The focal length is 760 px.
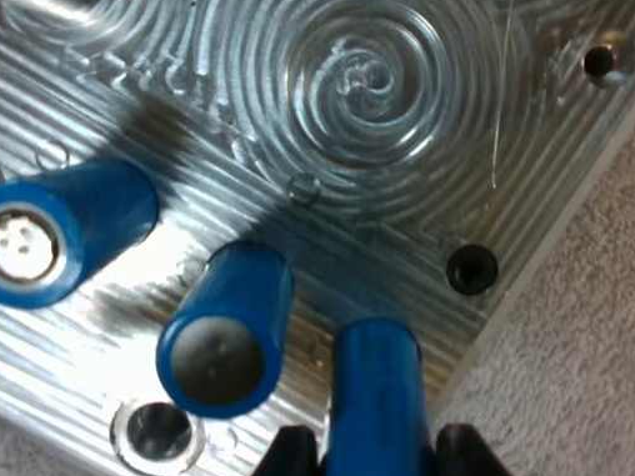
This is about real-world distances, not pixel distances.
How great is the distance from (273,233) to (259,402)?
46 mm

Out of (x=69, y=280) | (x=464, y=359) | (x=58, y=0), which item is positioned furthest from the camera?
(x=464, y=359)

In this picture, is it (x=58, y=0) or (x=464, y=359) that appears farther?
(x=464, y=359)

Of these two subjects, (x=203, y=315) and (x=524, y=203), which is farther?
(x=524, y=203)

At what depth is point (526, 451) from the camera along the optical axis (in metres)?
0.22

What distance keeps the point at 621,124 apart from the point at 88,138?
101mm

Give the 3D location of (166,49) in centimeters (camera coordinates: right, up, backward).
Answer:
(-2.7, 3.4, -14.2)

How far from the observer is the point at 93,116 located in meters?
0.14

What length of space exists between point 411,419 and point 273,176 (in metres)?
0.06

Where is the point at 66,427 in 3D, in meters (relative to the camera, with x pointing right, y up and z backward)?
(-0.051, -0.039, -0.156)

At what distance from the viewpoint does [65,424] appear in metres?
0.16

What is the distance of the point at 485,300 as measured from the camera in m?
0.15

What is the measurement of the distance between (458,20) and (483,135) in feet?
0.07

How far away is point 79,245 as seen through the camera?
0.355 feet

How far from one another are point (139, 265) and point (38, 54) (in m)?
0.04

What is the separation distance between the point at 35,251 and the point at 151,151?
4.4 cm

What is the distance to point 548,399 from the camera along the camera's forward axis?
0.700 feet

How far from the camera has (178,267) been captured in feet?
0.49

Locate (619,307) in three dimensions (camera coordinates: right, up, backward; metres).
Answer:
(0.083, -0.019, -0.208)

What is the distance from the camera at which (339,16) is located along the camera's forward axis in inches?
5.54

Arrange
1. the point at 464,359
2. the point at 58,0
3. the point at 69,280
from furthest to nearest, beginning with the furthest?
the point at 464,359
the point at 58,0
the point at 69,280

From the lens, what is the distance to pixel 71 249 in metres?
0.11
